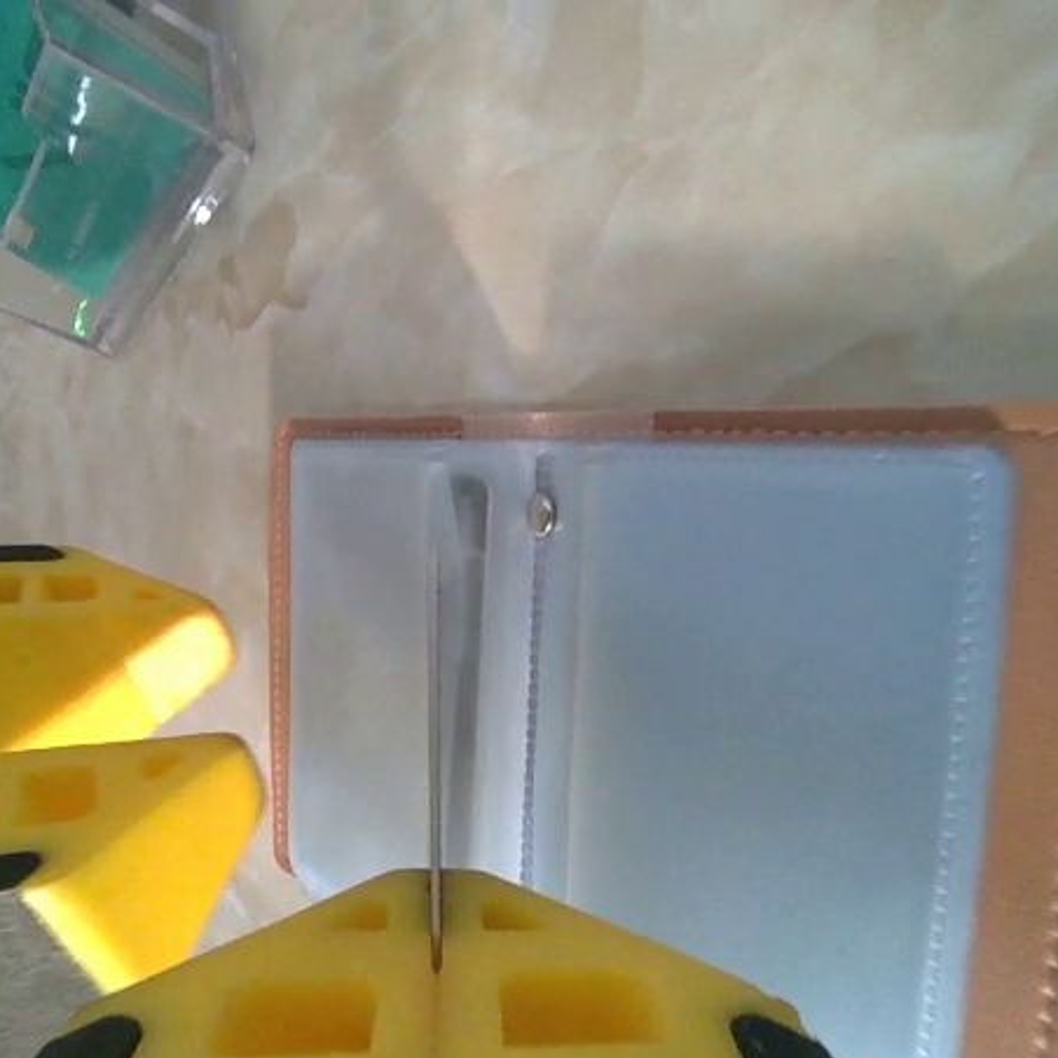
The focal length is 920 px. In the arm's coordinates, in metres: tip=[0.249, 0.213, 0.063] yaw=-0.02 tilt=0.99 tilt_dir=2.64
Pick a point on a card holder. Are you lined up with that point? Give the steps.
Card holder: at (806, 672)
Where the gripper would land if lowered vertically: (703, 828)
Gap right in the image ≈ 0.014 m
Gap up in the image ≈ 0.022 m
Image right, in the arm's axes = (cos(yaw), sin(yaw)) = (cos(-0.02), sin(-0.02)) = (1.000, -0.020)
Image up, in the arm's axes = (-sin(yaw), cos(yaw)) = (0.020, 1.000)
Move = gap right × image right + gap up × image up = 0.014 × (1.000, -0.020) + 0.022 × (0.020, 1.000) = (0.014, 0.022) m
New position = tip + move = (0.249, 0.213) + (0.014, 0.022) = (0.263, 0.235) m
Distance to move = √(0.014² + 0.022²) = 0.026 m
Lined up (within 0.02 m)? 0.026 ≥ 0.02, so no
